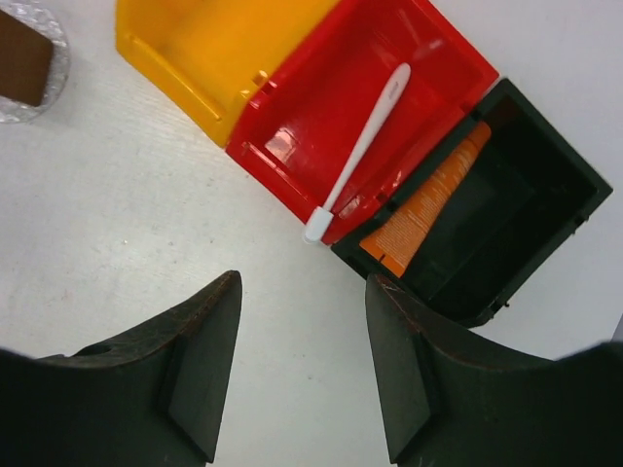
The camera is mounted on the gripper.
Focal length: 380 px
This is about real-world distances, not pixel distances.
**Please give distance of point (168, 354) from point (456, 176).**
29 centimetres

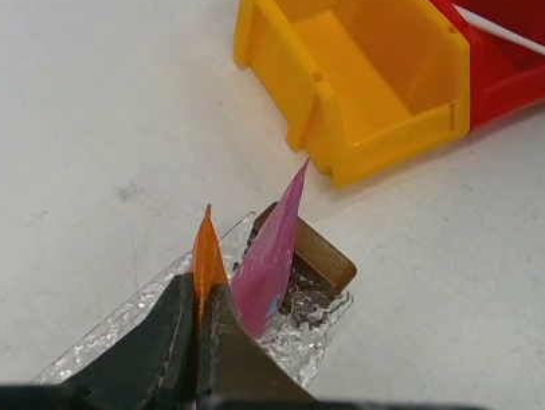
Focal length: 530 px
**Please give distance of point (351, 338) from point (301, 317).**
7 centimetres

